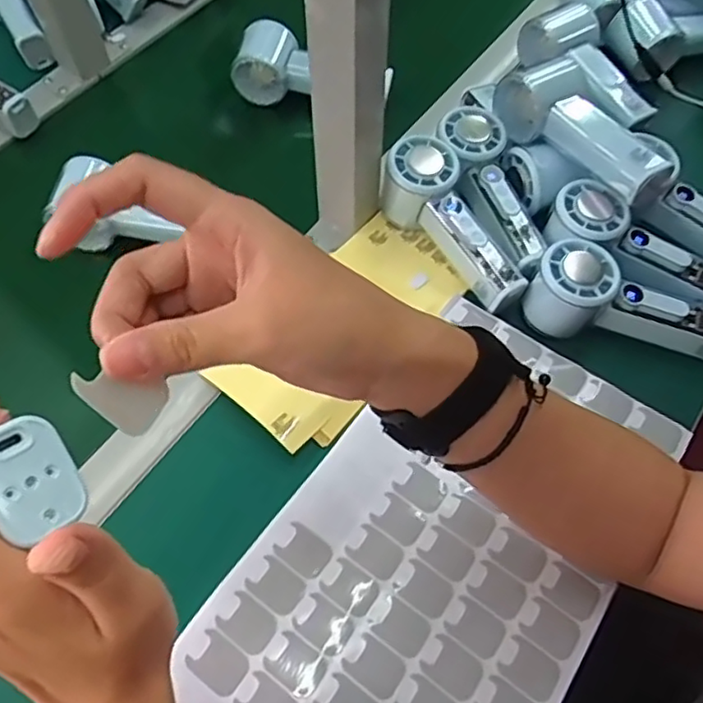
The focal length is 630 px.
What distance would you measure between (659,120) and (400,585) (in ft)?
1.665

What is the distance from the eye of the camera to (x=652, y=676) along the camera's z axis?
0.538m

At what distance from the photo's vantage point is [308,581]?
0.389 metres

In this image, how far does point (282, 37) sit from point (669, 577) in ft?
1.801

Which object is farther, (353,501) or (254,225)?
(353,501)

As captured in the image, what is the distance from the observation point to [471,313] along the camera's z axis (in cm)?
49.2

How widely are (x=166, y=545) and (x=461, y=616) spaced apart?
0.640 ft

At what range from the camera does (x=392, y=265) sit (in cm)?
52.6

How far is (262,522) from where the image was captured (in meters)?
0.433

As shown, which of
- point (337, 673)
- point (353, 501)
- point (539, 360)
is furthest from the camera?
point (539, 360)

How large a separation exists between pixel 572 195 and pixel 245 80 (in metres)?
0.331

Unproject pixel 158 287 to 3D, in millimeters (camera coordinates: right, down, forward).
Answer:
(-78, -26, 253)

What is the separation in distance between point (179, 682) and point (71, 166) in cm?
40.2

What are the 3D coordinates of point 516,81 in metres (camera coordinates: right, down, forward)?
(0.133, -0.216, 0.505)

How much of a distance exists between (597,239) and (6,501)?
42.8cm

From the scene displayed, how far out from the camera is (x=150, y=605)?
8.53 inches

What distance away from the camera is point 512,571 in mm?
398

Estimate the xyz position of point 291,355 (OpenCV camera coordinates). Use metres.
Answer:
(-0.022, 0.001, 0.230)

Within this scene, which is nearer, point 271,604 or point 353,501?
point 271,604

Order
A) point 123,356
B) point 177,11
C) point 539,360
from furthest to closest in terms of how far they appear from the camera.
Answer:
1. point 177,11
2. point 539,360
3. point 123,356

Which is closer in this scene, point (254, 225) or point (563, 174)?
point (254, 225)

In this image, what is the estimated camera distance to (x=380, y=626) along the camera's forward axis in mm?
379

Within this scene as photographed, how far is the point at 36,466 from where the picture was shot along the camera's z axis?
0.209 meters
